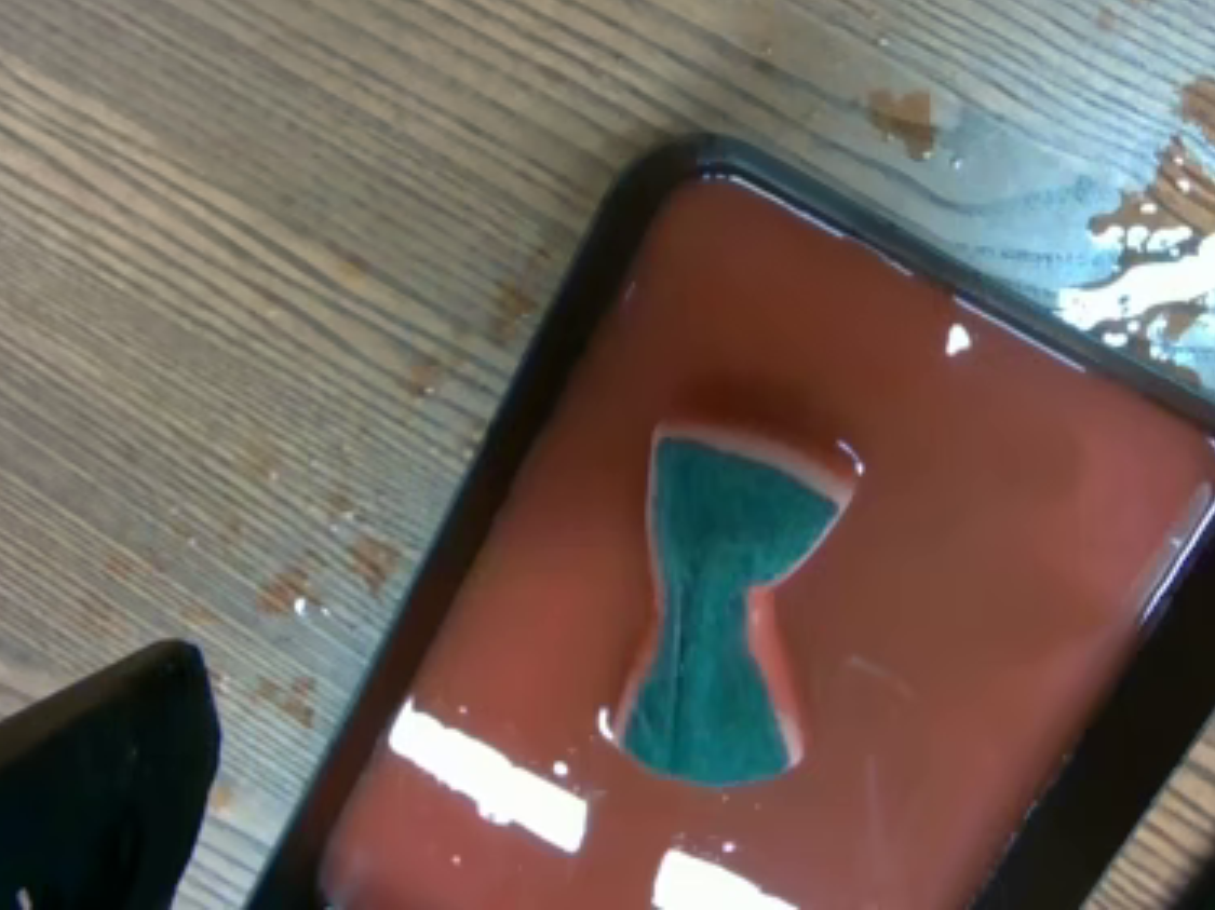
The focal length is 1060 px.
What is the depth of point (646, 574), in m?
0.30
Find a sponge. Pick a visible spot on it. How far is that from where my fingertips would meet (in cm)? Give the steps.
Where the fingertips would meet: pixel (716, 702), depth ≈ 9.5 cm
Sponge: pixel (746, 490), depth ≈ 26.3 cm
Ahead = object depth − fingertip depth = 26.3 − 9.5 = 16.8 cm
Right of the fingertips ≈ 0.6 cm
Down from the fingertips ≈ 0.6 cm
Straight-line distance = √(ahead² + right² + down²) = √(16.8² + 0.6² + 0.6²) = 16.8 cm
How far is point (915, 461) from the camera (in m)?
0.29
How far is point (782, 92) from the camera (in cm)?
28.2
